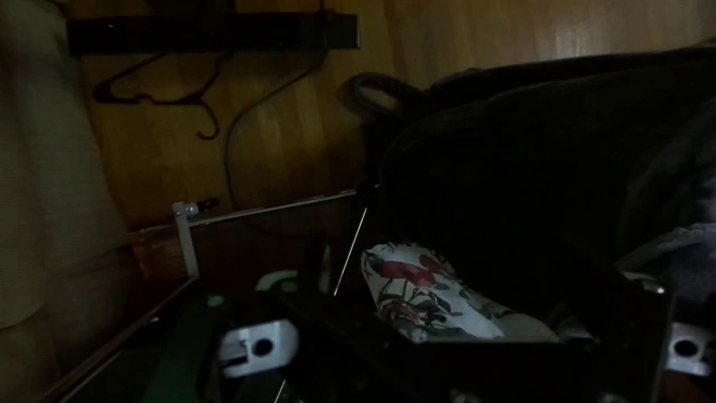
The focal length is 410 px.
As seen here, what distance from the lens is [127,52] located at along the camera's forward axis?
951mm

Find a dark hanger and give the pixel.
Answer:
[193, 99]

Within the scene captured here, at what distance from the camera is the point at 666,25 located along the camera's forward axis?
3.718 feet

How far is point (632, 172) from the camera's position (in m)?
0.40

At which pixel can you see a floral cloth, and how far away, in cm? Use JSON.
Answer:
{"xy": [410, 280], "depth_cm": 40.1}

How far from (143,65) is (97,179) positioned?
300mm

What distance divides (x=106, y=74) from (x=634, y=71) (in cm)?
109.7

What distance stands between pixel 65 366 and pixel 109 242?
28.5cm

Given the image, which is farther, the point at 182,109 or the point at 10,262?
the point at 182,109

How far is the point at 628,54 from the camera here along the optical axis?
440 mm

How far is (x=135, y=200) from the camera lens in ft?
3.42

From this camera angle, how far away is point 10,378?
633mm

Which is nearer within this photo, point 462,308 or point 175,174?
point 462,308

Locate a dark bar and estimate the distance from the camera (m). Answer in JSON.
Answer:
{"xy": [269, 33], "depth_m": 0.904}

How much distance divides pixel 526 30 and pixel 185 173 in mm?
968

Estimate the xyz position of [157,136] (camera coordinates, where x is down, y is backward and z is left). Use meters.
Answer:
(-0.166, -1.032, 0.514)

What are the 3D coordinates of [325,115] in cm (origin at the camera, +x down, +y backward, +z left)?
(-22.7, -106.0, 9.4)

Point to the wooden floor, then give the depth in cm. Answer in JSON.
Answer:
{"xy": [290, 123], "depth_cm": 105.5}

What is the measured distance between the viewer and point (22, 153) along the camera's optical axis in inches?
27.87

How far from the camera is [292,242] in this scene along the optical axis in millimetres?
1069

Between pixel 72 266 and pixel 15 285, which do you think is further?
pixel 72 266
